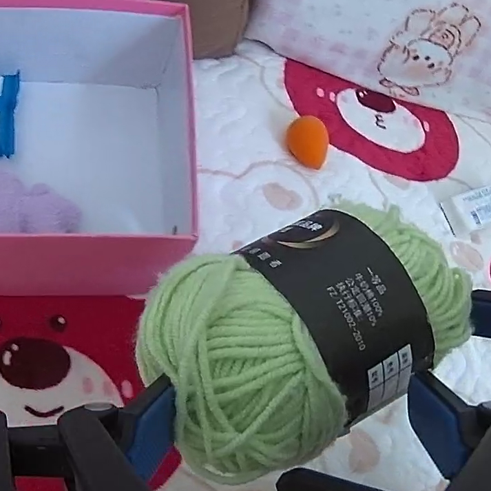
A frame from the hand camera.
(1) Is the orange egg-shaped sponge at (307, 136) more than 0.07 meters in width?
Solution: nope
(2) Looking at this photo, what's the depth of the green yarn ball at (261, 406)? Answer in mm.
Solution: I'd estimate 131 millimeters.
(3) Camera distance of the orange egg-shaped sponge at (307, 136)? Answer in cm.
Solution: 47.3 centimeters or so.
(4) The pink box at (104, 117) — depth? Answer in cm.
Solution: Around 42.0 centimeters.
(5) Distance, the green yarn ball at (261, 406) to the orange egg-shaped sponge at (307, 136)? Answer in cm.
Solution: 37.6 centimeters or so.
